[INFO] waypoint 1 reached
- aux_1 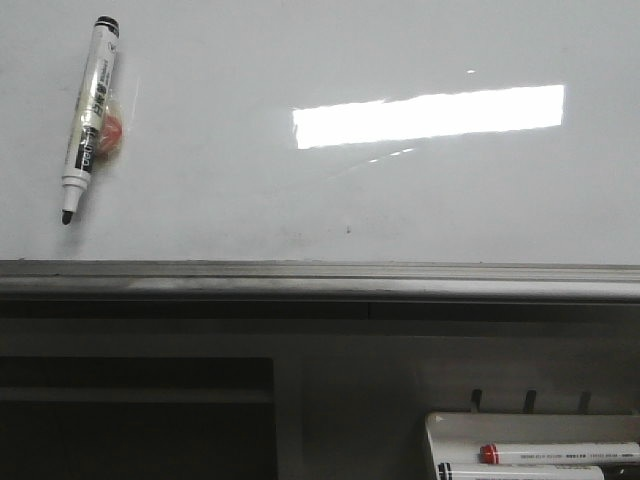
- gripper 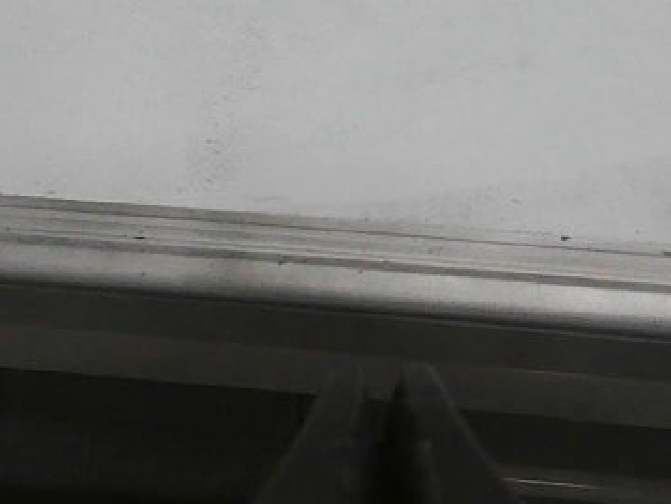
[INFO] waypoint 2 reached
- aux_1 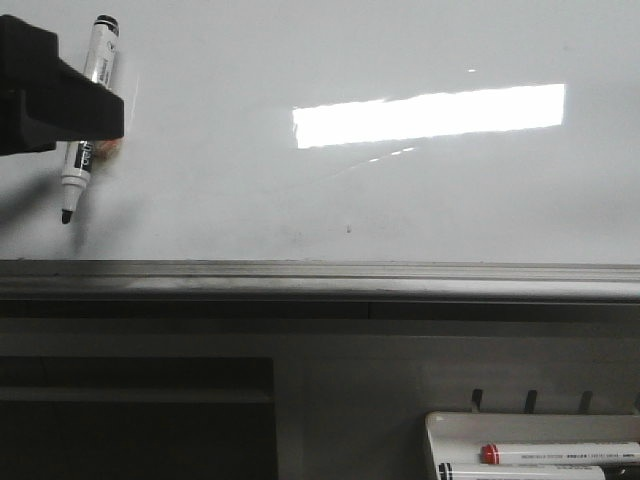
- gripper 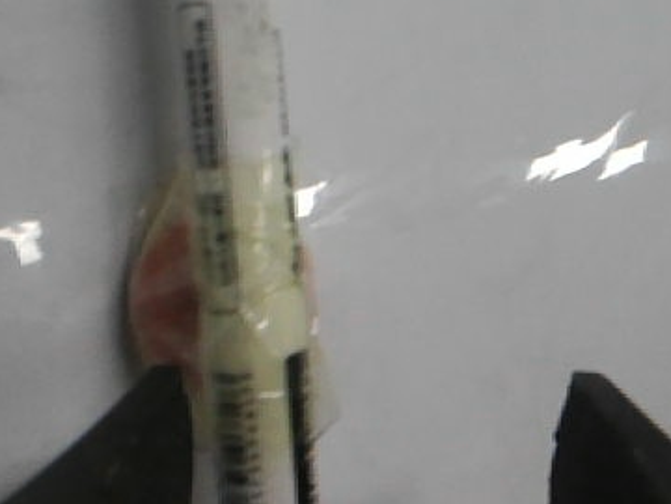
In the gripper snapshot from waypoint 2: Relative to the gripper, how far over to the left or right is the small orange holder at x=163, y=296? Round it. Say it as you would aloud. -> Three centimetres left
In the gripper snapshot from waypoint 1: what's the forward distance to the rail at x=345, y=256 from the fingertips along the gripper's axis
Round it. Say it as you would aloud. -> Nine centimetres
